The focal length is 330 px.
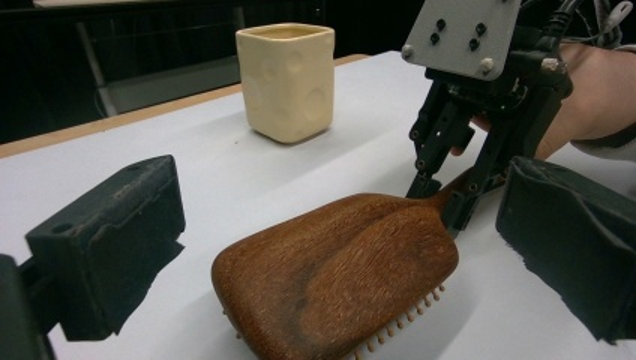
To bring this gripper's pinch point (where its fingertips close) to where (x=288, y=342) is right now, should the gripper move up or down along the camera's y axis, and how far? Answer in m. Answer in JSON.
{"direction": "down", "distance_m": 0.059}

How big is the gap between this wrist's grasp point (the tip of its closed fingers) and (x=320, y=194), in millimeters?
176

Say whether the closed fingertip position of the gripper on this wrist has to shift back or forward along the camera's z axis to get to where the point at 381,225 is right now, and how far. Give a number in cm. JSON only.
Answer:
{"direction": "forward", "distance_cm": 7.2}

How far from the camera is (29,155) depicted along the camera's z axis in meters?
0.35

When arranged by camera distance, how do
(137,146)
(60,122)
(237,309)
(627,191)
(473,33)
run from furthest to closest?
(60,122) → (137,146) → (627,191) → (473,33) → (237,309)

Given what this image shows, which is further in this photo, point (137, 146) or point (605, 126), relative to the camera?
point (137, 146)

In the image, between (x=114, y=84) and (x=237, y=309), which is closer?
(x=237, y=309)

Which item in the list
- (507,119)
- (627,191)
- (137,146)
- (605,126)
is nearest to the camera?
(507,119)

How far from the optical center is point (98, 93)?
56.26 inches

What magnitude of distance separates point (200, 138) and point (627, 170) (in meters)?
0.44

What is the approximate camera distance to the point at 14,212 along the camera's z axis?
263 millimetres

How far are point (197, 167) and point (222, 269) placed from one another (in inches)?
8.18

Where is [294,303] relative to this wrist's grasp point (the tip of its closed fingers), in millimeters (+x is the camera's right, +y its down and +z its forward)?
(-14, 52, 16)

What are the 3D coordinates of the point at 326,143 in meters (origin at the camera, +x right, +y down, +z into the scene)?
(0.009, -0.041, 0.364)

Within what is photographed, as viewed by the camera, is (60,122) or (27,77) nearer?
(27,77)

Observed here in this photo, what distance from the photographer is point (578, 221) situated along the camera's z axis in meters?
0.07

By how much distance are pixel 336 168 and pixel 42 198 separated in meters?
0.26

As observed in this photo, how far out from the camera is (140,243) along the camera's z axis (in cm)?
7.2

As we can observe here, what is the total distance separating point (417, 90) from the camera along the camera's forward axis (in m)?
0.51

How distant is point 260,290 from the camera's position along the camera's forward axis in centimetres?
12.6

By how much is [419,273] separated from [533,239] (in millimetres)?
91

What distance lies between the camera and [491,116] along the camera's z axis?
0.20 m

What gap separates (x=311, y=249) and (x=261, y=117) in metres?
0.23

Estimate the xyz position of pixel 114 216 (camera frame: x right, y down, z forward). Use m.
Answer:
(-0.041, 0.007, 0.065)

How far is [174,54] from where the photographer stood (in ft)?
5.49

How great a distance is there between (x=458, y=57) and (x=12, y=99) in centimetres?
168.6

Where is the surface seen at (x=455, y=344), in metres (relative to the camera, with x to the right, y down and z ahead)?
(0.072, 0.087, 0.171)
